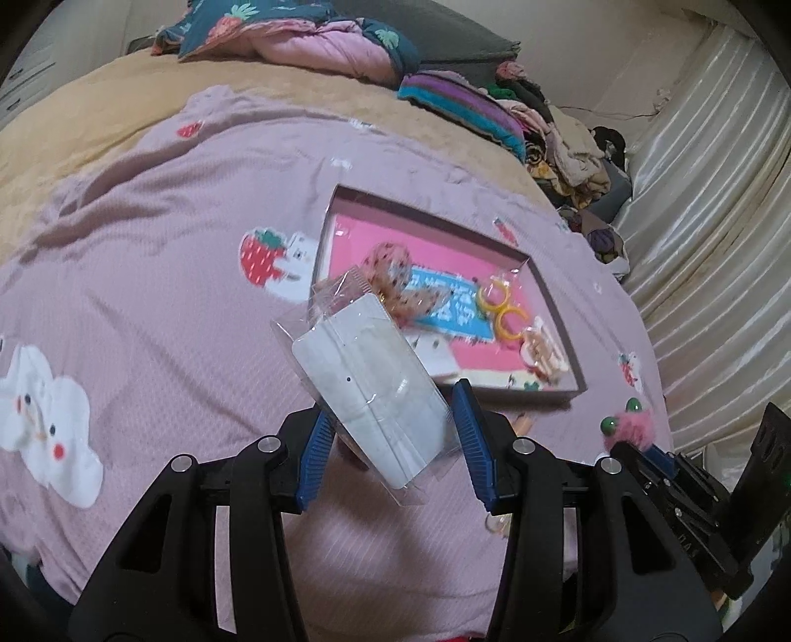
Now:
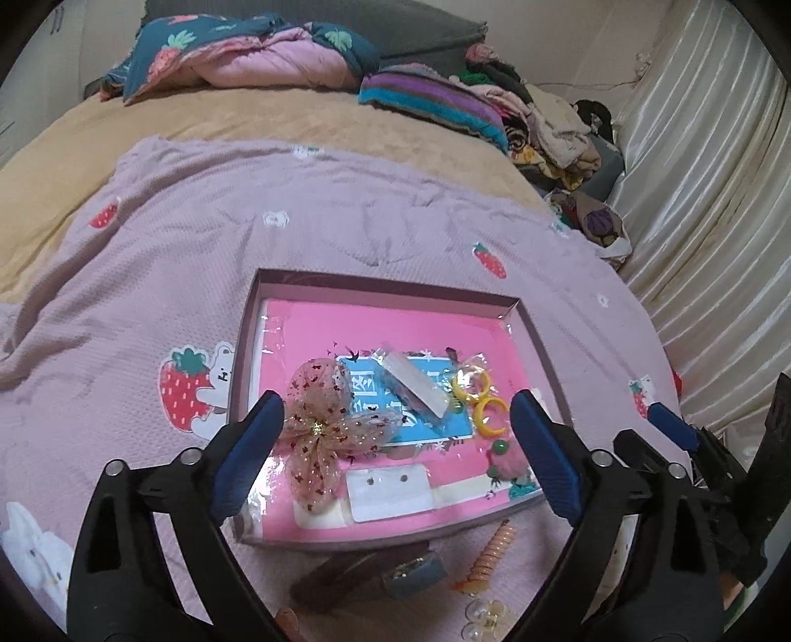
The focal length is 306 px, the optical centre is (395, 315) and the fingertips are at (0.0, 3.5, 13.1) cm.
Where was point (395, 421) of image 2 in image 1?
[445, 296]
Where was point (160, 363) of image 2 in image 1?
[243, 234]
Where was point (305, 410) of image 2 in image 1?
[373, 281]
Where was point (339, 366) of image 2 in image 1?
[405, 250]
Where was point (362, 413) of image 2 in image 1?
[419, 288]
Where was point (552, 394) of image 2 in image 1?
[556, 330]
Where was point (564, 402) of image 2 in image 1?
[566, 337]
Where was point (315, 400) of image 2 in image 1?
[382, 274]
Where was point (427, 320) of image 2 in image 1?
[458, 255]
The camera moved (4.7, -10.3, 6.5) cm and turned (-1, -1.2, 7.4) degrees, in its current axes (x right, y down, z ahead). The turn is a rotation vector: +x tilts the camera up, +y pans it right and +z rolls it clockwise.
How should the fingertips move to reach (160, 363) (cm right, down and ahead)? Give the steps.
Same point in image 1: (243, 234)
Lens distortion: too large to triangulate
Depth by eye: about 19.8 cm
Right of the camera: about -19.7 cm
Down from the camera: about 4.1 cm
From the fingertips = (right, down, depth) - fingertips = (-19.7, 4.1, 19.8) - (0.0, 3.5, 13.1) = (-19.7, 0.6, 6.7) cm
Would the fingertips close on that exact spot? no
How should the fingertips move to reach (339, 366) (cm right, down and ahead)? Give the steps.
Same point in image 1: (405, 250)
Lens distortion: small
Without the rotation = (405, 250) rotated by (1, 1.2, -7.4) degrees = (403, 243)
Disparity in y = 243 - 366 = -123 px
Pixels from centre = 243 - 315 = -72 px
Depth = (focal length * move down - pixels from centre * move ahead) / disparity = (306 * (-10.3) - (-72) * 6.5) / (-123) = (-3151.8 - (-468)) / (-123) = -2683.8 / (-123) = 21.8 cm
Right of the camera = (x - centre x) * depth / focal length = (339 - 395) * 21.8 / 306 = -4.0 cm
Down from the camera = (y - centre y) * depth / focal length = (366 - 315) * 21.8 / 306 = 3.6 cm
From the fingertips = (right, down, depth) - fingertips = (-4.0, 3.6, 21.8) - (0.0, 3.5, 13.1) = (-4.0, 0.1, 8.7) cm
Would the fingertips close on that exact spot? no
